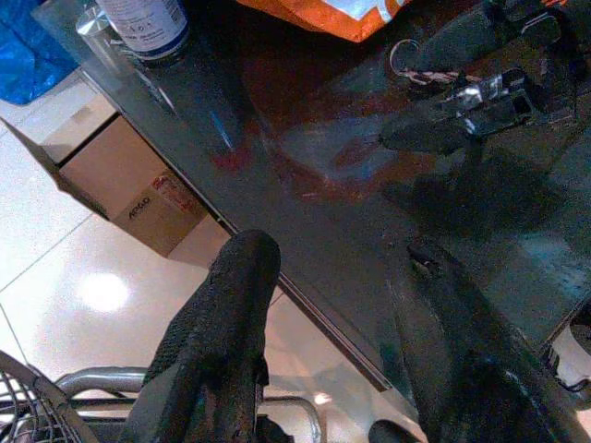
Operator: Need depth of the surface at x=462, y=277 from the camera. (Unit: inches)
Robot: 2.9 in
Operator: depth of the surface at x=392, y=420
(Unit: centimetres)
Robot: 69.3 cm
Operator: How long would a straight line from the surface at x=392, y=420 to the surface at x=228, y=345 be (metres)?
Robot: 0.745 m
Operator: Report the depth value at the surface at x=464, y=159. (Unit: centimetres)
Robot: 23.5 cm
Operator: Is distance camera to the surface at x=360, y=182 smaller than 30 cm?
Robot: yep
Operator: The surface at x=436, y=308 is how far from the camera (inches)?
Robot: 2.7 in
